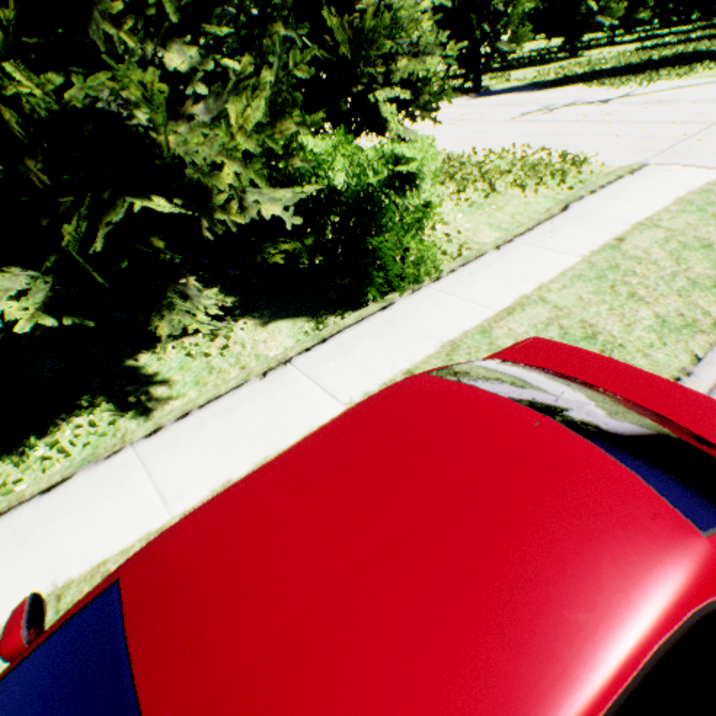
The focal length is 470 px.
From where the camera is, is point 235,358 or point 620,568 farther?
point 235,358

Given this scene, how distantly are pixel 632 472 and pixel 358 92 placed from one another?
35.1 feet

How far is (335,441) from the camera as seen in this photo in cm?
198

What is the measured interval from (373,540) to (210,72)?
5357 mm

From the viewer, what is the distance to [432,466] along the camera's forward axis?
5.83 feet

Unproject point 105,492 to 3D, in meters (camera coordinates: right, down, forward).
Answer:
(-2.20, 1.17, 4.03)

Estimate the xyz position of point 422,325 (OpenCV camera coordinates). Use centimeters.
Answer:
(75, -39, 548)

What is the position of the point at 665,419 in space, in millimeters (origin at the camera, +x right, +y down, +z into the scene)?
(1530, 305, 2374)

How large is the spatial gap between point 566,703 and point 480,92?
2449 centimetres

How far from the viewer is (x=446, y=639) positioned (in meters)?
1.31

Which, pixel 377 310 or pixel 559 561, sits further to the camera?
pixel 377 310

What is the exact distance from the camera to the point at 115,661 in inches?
58.0

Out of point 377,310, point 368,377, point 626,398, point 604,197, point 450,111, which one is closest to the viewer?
point 626,398

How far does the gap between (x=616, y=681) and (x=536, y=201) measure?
8.60 meters

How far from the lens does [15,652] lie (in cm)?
188

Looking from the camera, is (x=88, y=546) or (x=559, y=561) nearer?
(x=559, y=561)

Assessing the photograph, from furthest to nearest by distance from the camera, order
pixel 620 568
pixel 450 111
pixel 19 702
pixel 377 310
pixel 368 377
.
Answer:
pixel 450 111
pixel 377 310
pixel 368 377
pixel 19 702
pixel 620 568

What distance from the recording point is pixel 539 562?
145 centimetres

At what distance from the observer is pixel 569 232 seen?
23.0 ft

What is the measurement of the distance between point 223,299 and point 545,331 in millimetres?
4577

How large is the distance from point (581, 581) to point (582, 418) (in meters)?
0.85

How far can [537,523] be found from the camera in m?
1.55

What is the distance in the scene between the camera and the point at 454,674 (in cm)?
124
